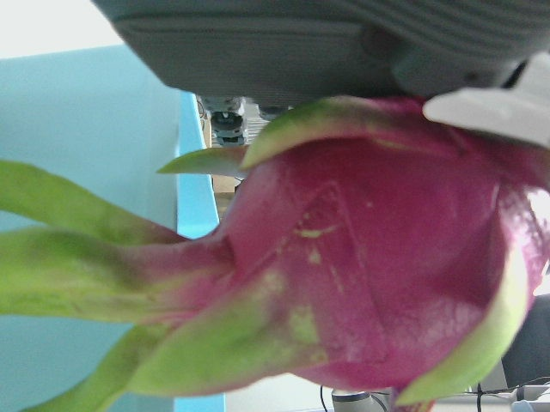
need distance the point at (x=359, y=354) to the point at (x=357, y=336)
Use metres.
About 0.005 meters, straight-line.
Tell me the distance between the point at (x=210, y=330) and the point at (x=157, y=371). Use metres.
Roughly 0.016 meters in a straight line.
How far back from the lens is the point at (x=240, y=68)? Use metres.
That's 0.088 meters.
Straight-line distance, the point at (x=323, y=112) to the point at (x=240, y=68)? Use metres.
It's about 0.021 meters.
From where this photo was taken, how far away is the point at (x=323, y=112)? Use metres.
The depth is 0.088 meters.
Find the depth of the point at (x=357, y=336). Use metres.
0.093 meters from the camera.
